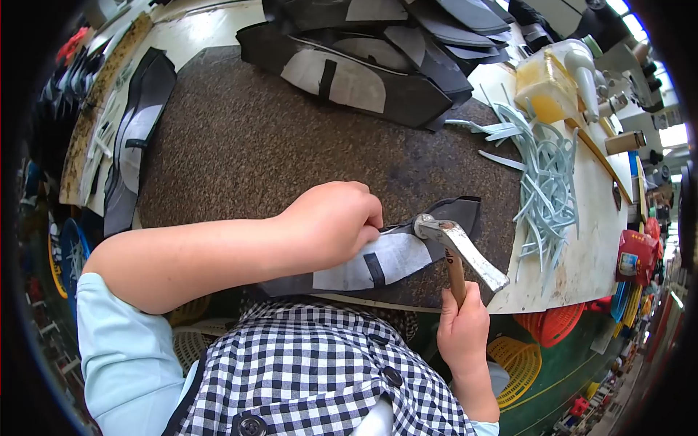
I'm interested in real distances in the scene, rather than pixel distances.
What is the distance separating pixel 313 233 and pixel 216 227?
0.076 metres

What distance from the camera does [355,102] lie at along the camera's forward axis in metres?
0.259

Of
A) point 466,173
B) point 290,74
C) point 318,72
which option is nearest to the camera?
point 318,72

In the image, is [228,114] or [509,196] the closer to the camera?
[228,114]

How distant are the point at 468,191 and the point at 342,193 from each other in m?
0.210

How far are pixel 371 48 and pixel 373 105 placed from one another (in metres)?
0.079

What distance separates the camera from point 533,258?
339 mm

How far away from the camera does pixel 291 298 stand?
0.297m

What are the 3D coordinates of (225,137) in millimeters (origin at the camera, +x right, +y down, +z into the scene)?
(-181, -111, 255)

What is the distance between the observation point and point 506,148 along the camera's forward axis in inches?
12.07

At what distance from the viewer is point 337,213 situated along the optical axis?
173mm

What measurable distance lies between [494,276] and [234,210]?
0.297 metres

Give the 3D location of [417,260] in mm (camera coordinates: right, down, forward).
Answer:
(79, 55, 278)

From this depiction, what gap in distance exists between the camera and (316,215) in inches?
6.70

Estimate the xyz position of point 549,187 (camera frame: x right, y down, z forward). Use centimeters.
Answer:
(36.1, -5.7, 29.6)

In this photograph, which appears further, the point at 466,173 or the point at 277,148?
the point at 466,173

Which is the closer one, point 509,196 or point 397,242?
point 397,242

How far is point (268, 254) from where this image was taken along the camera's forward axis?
0.152 m

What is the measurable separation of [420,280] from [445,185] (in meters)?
0.136

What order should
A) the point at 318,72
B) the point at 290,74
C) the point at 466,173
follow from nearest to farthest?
1. the point at 318,72
2. the point at 290,74
3. the point at 466,173

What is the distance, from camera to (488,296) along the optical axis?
304 millimetres

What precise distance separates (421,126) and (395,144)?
5.1 cm

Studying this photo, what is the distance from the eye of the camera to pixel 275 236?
6.13 inches
